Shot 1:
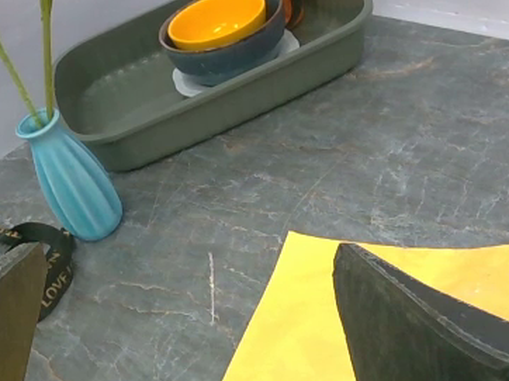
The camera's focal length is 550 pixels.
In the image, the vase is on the left.
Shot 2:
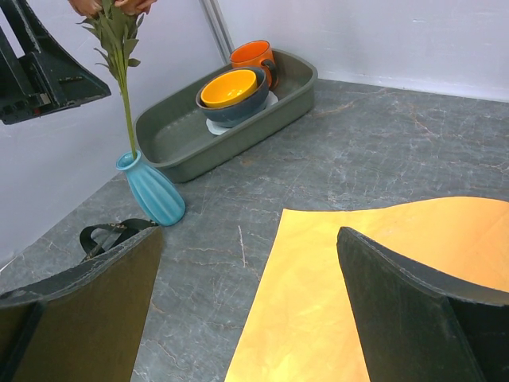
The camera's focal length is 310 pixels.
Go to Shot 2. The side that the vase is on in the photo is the left.
